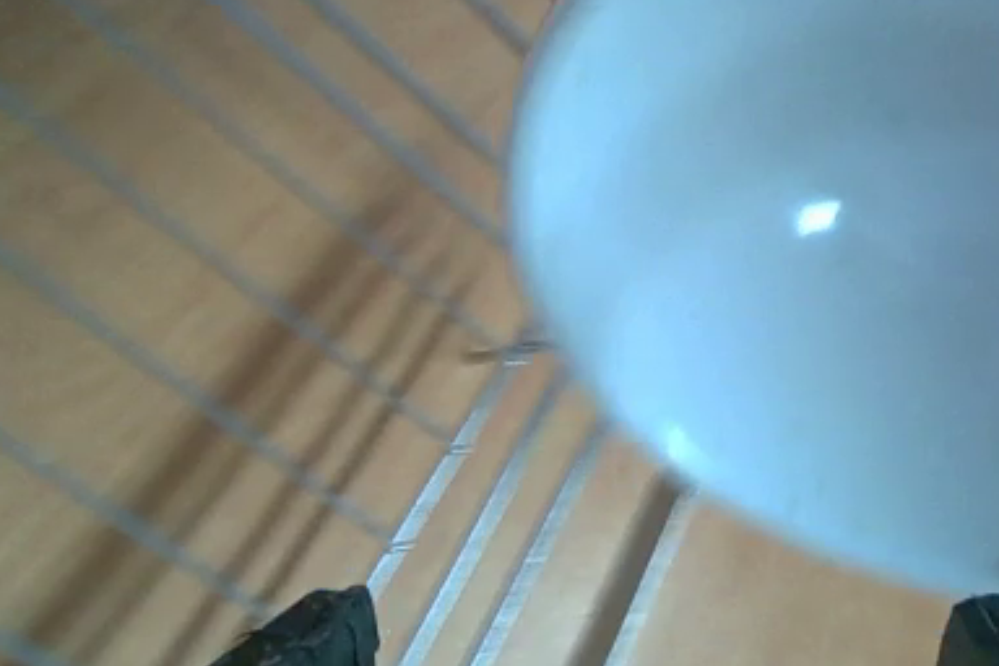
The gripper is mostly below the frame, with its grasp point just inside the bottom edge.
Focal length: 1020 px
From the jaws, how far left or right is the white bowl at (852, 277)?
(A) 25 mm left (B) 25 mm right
B
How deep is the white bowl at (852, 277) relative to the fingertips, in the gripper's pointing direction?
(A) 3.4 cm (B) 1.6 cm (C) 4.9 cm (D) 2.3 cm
C
